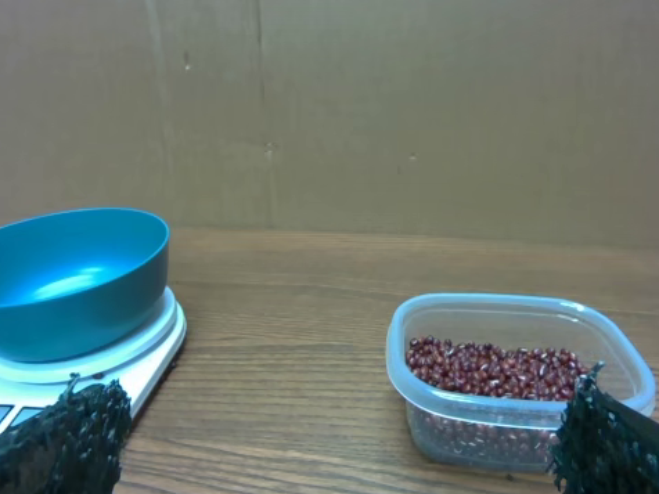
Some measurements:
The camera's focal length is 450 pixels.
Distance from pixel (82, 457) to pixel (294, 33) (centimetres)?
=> Around 54.6 cm
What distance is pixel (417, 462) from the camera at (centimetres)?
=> Around 29.4 cm
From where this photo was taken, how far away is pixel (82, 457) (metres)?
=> Around 0.082 m
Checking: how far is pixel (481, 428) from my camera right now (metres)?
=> Around 0.254 m
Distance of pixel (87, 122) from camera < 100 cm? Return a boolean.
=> True
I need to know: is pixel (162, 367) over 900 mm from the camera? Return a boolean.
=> False
